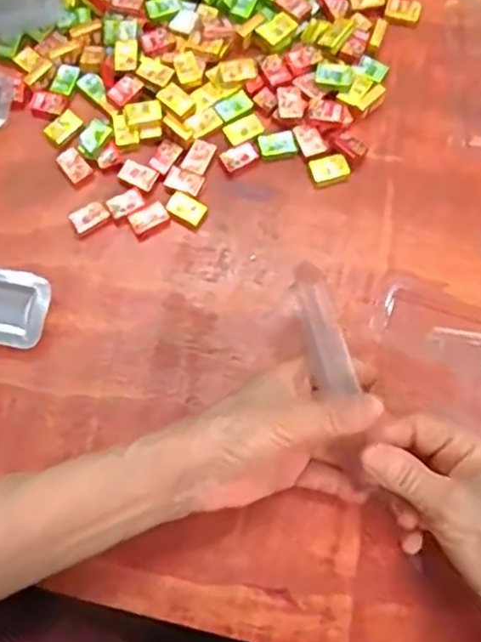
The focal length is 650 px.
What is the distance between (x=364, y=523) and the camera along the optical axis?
39.3cm

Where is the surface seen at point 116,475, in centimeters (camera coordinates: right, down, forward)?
(-6.3, 7.7, 32.7)

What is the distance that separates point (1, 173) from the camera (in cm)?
45.1

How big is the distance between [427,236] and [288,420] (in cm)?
18.4

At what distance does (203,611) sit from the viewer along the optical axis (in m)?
0.375

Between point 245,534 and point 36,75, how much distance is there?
35.0cm

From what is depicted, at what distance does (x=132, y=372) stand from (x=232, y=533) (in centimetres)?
11.5

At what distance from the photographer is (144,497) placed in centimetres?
33.1

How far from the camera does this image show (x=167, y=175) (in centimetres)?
45.1

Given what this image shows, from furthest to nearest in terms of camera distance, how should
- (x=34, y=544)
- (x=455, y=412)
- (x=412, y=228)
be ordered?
(x=412, y=228), (x=455, y=412), (x=34, y=544)

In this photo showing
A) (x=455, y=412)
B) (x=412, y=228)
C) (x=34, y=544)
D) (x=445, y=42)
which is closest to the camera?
(x=34, y=544)

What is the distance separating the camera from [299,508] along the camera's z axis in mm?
393

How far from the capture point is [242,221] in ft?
1.469

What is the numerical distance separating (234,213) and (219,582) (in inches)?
9.25

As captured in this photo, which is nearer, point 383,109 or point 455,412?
point 455,412

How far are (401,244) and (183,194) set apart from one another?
5.97 inches

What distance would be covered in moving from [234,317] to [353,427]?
0.397 ft

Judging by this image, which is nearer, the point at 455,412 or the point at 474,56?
the point at 455,412

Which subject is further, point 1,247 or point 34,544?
point 1,247

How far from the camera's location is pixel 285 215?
0.450 m

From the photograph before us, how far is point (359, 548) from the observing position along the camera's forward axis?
1.276ft

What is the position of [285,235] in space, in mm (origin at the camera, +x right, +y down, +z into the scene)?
(30, -58, 446)

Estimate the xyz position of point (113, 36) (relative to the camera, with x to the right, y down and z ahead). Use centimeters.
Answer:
(-9.5, -21.1, 47.4)
